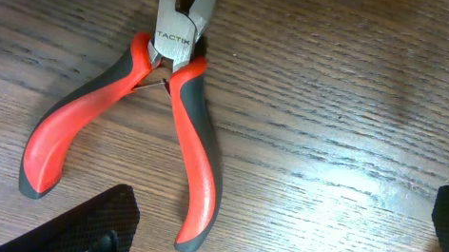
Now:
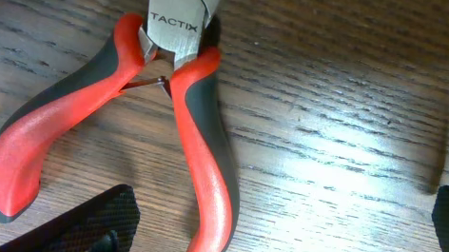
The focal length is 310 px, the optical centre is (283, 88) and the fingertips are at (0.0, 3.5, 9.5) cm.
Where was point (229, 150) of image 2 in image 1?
[214, 141]
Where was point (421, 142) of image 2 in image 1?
[367, 133]
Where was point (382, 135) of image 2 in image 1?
[336, 128]
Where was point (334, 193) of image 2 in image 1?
[301, 179]
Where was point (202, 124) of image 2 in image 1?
[193, 118]
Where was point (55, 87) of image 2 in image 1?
[81, 88]
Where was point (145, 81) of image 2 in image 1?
[150, 82]
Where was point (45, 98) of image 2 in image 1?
[72, 97]
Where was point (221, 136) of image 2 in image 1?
[208, 129]
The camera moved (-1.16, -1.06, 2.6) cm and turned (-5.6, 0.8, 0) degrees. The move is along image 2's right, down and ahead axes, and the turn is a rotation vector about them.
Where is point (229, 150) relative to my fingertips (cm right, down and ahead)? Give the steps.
In image 1: (214, 141)
Lens distortion: small
Without the rotation = (214, 141) rotated by (5.6, -0.8, 0) degrees = (210, 110)
Shift in y = 110 - 150 = -40 px
Pixels from centre = 110 - 88 = 22 px
Depth = (focal length * move down - pixels from centre * move ahead) / shift = (310 * (-1.06) - 22 * 2.6) / (-40) = (-328.6 - 57.2) / (-40) = -385.8 / (-40) = 9.6 cm
Right of the camera = (x - centre x) * depth / focal length = (229 - 283) * 9.6 / 310 = -1.7 cm
Down from the camera = (y - centre y) * depth / focal length = (150 - 88) * 9.6 / 310 = 1.9 cm
From the fingertips = (right, down, depth) - fingertips = (-1.7, 1.9, 9.6) - (0.0, 3.5, 9.5) = (-1.7, -1.6, 0.1) cm
Between the fingers? maybe
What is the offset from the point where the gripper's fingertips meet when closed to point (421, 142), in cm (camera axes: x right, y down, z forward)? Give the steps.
In image 1: (367, 133)
Lens distortion: small
Without the rotation = (367, 133) rotated by (5.6, -0.8, 0) degrees = (362, 102)
Shift in x = 362 - 421 = -59 px
Pixels from centre = 362 - 283 = 79 px
Depth = (focal length * move right - pixels from centre * move ahead) / shift = (310 * (-1.16) - 79 * 2.6) / (-59) = (-359.6 - 205.4) / (-59) = -565 / (-59) = 9.6 cm
Right of the camera = (x - centre x) * depth / focal length = (421 - 283) * 9.6 / 310 = 4.3 cm
Down from the camera = (y - centre y) * depth / focal length = (142 - 88) * 9.6 / 310 = 1.7 cm
From the fingertips = (right, down, depth) - fingertips = (4.3, 1.7, 9.6) - (0.0, 3.5, 9.5) = (4.3, -1.8, 0.1) cm
Between the fingers? maybe
